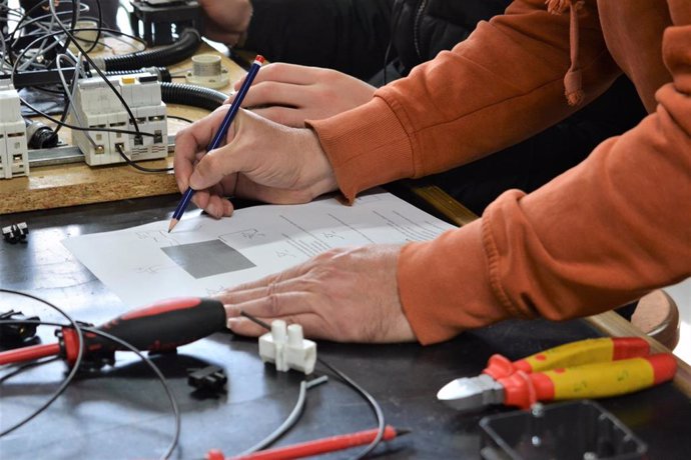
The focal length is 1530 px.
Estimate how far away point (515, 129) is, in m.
1.26
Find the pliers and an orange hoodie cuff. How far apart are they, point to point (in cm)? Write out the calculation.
Pliers: pixel (563, 375), depth ≈ 93.6 cm
Orange hoodie cuff: pixel (448, 285), depth ≈ 100.5 cm
Gap across the image ≈ 8.4 cm
Depth gap = 100.5 − 93.6 = 6.9 cm
Distance = √(gap across the image² + depth gap²) = √(8.4² + 6.9²) = 10.9 cm
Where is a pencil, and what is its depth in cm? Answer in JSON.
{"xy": [220, 135], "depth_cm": 120.1}
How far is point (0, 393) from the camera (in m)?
0.94
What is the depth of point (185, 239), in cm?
113.8
